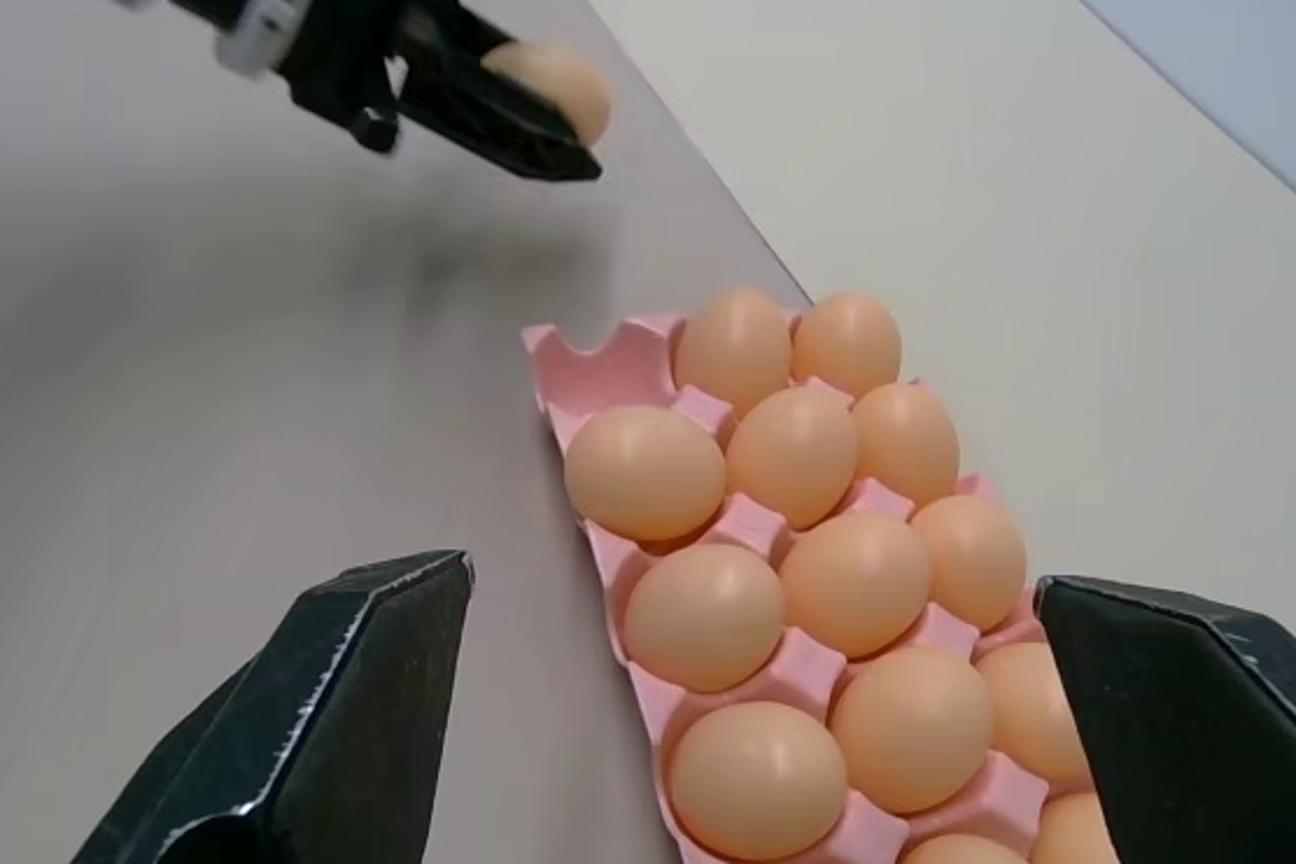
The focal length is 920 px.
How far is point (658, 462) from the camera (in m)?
0.244
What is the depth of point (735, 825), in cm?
20.2
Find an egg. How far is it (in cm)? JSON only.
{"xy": [914, 720], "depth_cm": 22.1}
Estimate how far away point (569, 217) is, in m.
0.384
